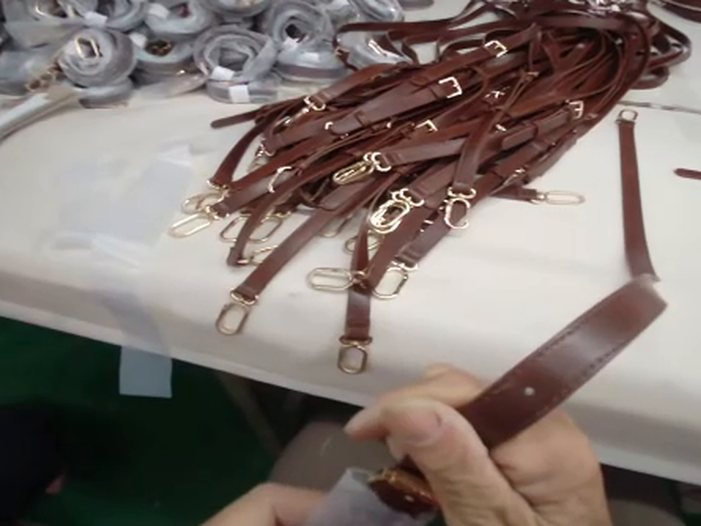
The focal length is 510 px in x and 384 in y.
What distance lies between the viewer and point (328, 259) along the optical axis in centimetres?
44.8

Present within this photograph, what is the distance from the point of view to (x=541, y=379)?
0.164 m

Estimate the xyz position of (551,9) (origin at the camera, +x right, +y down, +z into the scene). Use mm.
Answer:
(389, -649, 871)

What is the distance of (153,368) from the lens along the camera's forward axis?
1.791 ft

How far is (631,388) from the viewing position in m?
0.378

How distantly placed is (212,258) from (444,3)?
3.170ft

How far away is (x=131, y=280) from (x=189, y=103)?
359 millimetres

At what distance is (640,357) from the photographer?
0.390 metres

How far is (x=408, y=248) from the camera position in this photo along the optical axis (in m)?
0.452

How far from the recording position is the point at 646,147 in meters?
0.581

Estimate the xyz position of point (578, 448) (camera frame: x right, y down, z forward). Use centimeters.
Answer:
(7.4, 7.9, 17.3)

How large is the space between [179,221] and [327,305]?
0.185m

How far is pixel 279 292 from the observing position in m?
0.439

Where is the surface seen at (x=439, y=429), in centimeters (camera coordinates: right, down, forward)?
(2.8, 6.8, 16.9)

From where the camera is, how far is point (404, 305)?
16.54 inches

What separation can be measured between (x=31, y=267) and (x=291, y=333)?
256 millimetres
